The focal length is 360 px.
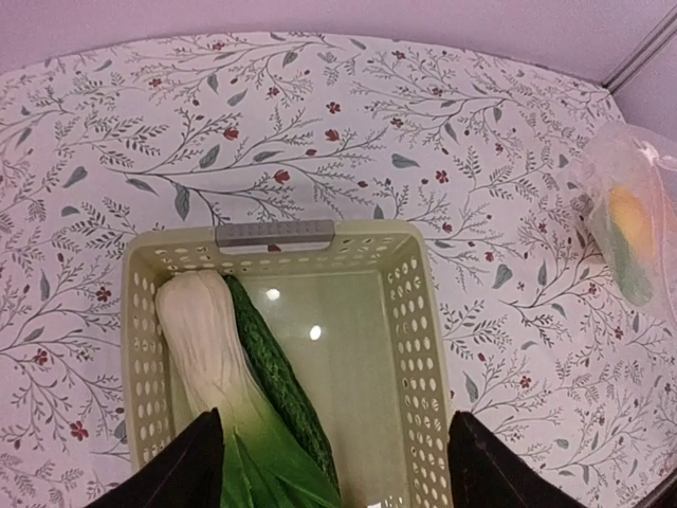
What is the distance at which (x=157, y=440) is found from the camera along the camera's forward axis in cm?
21.5

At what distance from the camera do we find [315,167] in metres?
0.35

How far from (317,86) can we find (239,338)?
0.951ft

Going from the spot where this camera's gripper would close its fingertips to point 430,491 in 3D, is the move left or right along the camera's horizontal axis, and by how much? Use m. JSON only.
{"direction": "right", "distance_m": 0.072}

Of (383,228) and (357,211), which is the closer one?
(383,228)

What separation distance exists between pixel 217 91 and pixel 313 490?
391 millimetres

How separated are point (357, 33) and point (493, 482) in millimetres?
522

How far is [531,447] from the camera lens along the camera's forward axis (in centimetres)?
29.6

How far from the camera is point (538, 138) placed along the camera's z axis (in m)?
0.44

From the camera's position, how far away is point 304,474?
203 mm

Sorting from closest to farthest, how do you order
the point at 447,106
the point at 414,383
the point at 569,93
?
the point at 414,383, the point at 447,106, the point at 569,93

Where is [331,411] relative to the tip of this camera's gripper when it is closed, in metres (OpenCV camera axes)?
(-0.004, 0.082, 0.184)

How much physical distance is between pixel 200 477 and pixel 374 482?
9.58 inches

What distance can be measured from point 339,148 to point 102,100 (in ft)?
0.94

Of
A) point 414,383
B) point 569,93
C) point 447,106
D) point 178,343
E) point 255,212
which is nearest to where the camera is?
point 178,343

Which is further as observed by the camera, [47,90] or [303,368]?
[47,90]

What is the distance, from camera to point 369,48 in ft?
1.41

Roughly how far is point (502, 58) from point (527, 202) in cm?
27.3

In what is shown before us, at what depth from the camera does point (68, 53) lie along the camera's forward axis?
13.81 inches

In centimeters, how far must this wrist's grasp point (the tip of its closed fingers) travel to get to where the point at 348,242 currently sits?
17.6

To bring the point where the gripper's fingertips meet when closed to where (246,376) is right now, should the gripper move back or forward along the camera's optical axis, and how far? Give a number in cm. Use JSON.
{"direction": "forward", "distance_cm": 14.8}

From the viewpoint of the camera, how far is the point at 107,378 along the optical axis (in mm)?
253

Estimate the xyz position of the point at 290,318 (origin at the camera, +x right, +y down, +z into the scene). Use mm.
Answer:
(-38, 58, 298)

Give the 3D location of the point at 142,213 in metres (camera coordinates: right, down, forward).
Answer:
(-0.182, -0.034, 0.306)

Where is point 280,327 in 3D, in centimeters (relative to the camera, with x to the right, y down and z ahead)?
(-4.6, 6.5, 29.4)

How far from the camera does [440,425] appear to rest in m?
0.22

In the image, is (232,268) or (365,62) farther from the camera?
(365,62)
